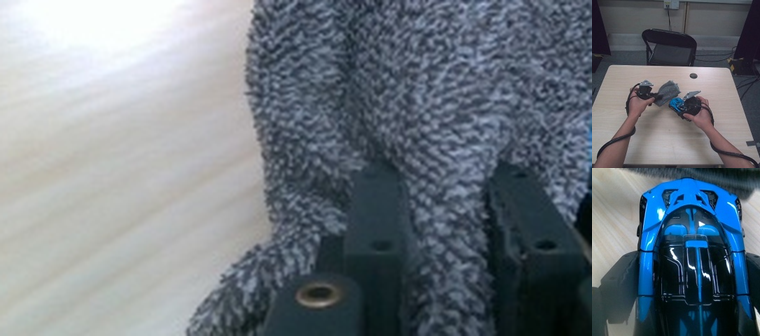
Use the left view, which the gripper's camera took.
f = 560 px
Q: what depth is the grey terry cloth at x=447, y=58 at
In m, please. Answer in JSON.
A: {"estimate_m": 0.101}
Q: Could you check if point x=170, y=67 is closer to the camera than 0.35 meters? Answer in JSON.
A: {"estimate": true}
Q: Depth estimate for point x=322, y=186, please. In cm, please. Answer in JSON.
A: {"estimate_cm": 11.2}
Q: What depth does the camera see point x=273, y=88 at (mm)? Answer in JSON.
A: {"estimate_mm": 117}
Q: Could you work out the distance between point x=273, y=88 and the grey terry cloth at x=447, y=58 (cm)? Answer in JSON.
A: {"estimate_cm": 3.6}
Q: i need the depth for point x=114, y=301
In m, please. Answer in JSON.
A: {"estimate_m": 0.173}
